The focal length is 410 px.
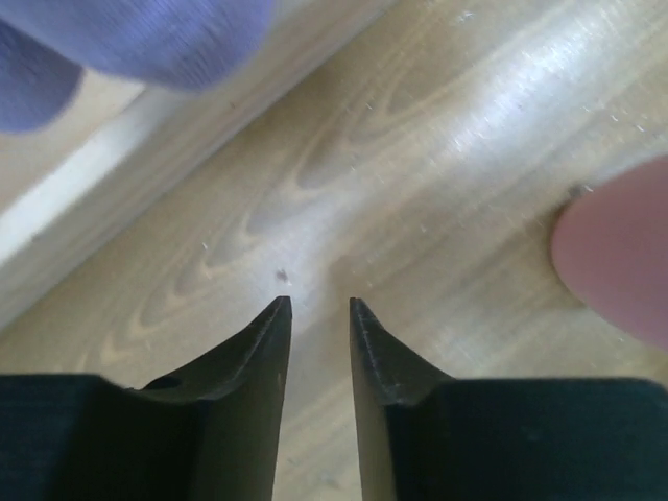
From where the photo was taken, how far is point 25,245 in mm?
168

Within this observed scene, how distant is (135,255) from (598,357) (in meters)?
0.243

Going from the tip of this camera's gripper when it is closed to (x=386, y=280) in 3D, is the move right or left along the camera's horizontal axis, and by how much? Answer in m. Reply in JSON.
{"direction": "right", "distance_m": 0.032}

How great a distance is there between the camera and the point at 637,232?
0.384 feet

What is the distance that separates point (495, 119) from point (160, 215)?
0.580 ft

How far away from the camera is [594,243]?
143 millimetres

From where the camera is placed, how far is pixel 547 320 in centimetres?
20.1

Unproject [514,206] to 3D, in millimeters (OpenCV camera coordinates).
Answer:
(87, -24, 199)

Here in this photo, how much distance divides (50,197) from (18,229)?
2.0 cm

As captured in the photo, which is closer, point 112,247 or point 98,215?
point 98,215

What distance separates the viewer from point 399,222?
204 mm

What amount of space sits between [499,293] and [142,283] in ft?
0.608

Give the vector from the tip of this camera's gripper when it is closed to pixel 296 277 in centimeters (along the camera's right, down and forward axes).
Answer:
(-1.4, -0.8, 6.1)

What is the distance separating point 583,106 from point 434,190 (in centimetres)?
8.1

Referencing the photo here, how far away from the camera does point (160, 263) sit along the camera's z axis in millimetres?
216

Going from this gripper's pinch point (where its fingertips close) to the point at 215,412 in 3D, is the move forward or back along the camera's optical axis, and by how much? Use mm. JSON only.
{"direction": "back", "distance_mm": 90}

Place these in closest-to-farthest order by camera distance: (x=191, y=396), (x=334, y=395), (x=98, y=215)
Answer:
1. (x=191, y=396)
2. (x=98, y=215)
3. (x=334, y=395)

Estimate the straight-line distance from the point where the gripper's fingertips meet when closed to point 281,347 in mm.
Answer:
30

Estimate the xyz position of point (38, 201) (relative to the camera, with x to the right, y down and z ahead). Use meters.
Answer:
(-0.121, -0.022, 0.163)

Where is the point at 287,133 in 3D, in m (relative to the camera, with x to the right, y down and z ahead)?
(-0.025, -0.062, 0.207)

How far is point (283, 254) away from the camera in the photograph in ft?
0.689

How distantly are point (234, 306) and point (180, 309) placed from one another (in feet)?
0.098

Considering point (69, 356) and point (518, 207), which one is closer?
point (518, 207)

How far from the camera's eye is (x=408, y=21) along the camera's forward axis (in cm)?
19.9

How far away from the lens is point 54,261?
0.196 meters

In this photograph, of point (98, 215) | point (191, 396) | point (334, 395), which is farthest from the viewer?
point (334, 395)

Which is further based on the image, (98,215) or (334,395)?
(334,395)
